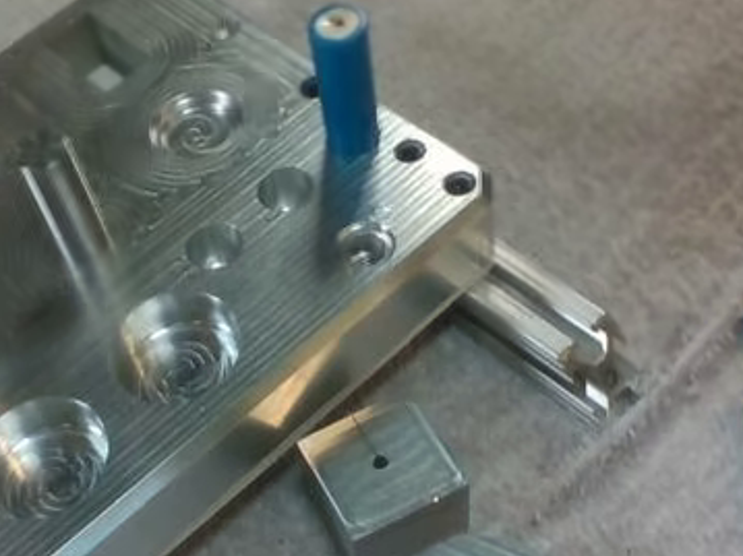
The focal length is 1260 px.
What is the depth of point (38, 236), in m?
0.411
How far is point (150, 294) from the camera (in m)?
0.393
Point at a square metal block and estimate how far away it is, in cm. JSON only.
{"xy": [394, 490], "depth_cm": 37.6}
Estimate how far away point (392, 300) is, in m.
0.393
